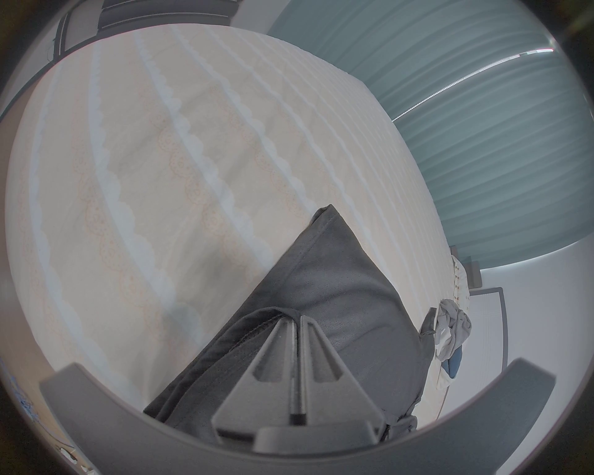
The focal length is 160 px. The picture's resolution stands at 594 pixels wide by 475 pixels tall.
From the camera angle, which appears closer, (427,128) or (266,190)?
(266,190)

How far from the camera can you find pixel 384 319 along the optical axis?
0.20m

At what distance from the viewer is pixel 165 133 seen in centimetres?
10.1

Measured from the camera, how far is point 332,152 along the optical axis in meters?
0.23

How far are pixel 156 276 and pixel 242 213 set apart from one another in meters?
0.08

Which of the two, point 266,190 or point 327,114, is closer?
point 266,190

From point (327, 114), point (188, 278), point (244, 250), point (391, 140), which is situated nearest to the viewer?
point (188, 278)

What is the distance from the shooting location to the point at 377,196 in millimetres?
291

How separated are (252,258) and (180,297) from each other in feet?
0.20

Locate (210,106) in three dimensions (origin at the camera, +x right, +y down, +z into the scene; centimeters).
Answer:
(-9.3, -14.3, 13.1)

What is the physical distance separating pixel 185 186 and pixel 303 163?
0.453 feet

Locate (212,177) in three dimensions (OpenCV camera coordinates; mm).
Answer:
(-71, -51, 122)

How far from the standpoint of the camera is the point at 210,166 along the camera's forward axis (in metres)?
0.12

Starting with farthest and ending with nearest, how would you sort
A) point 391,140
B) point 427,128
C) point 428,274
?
point 427,128 > point 391,140 > point 428,274

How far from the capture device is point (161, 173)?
0.321ft

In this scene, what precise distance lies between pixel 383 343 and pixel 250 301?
216mm

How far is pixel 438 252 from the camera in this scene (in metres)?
0.63

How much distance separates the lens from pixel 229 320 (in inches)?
4.17

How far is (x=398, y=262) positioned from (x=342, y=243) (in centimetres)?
18.6

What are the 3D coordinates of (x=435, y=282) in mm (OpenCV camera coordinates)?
(521, 168, 469)

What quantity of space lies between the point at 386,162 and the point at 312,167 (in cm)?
33.6

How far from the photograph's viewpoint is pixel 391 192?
0.35m

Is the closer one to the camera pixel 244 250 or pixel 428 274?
pixel 244 250
